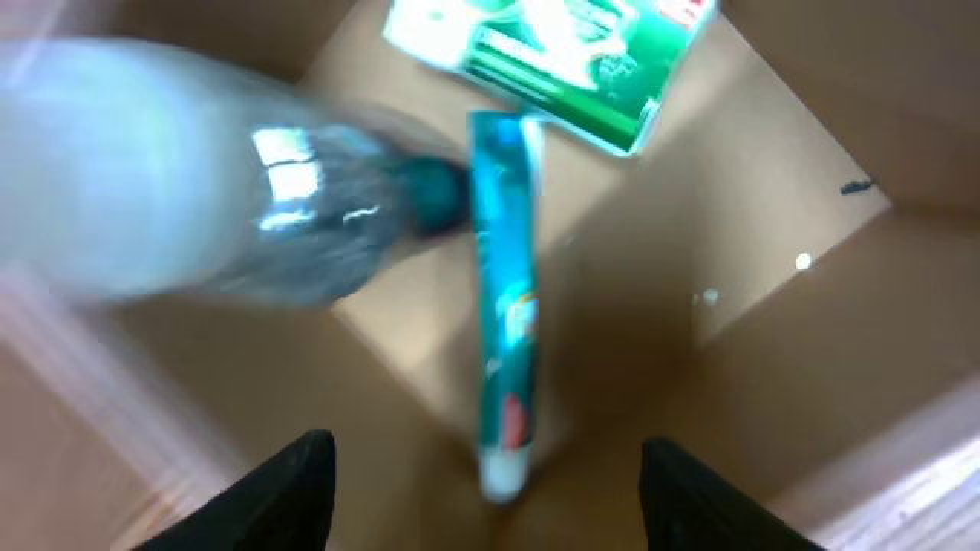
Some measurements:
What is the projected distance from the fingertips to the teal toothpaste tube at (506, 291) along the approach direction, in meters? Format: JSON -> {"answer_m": 0.080}
